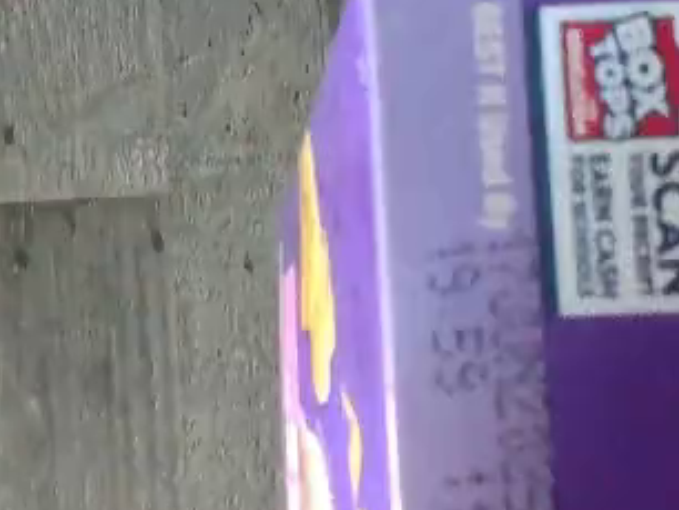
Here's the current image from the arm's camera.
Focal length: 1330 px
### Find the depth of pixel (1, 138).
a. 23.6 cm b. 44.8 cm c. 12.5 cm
b

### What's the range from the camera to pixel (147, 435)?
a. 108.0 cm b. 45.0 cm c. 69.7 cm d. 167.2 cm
b

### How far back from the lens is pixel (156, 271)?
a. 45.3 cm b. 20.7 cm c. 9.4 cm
a

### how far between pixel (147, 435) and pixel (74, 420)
2.5 cm

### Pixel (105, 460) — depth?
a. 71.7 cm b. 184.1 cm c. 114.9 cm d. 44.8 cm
d

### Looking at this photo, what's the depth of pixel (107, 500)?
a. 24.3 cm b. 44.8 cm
b

